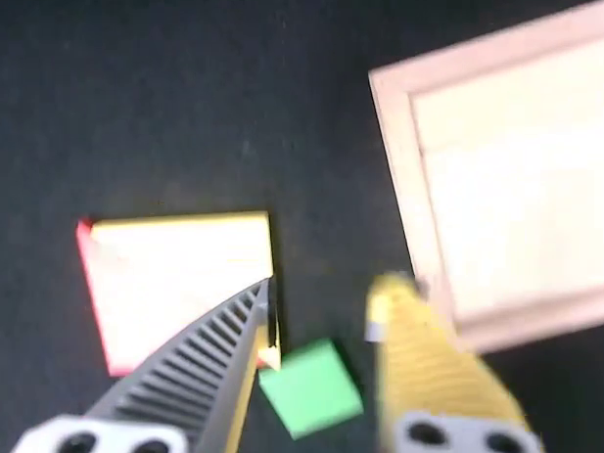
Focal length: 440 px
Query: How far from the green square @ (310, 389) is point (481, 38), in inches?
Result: 5.9 in.
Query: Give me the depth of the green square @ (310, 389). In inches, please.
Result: 7.6 in.
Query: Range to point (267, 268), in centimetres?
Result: 17.4 cm.
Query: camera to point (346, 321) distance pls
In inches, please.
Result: 7.2 in.
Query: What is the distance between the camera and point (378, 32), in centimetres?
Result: 14.7 cm.
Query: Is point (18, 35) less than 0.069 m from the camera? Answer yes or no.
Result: No.
